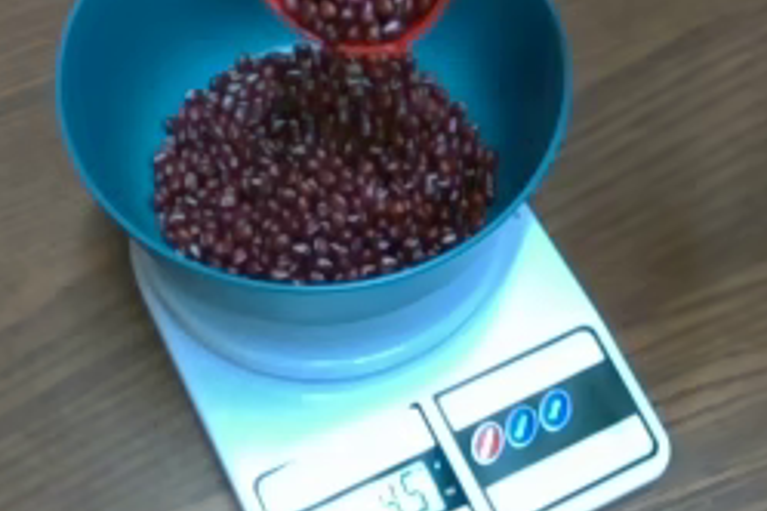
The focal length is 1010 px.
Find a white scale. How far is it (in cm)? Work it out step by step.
Location: (429, 429)
Endpoints: (218, 451), (578, 283)
Size in the image = sqrt((578 - 218)**2 + (451 - 283)**2) = 397 px
Actual size ~ 15.1 cm
Distance from the camera = focal length * actual size / size in the image = 1010 * 15.1 / 397 = 38.4 cm
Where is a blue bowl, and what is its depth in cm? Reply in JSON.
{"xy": [170, 16], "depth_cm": 37.0}
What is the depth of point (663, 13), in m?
0.47
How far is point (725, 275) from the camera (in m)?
0.41
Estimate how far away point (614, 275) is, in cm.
41.4
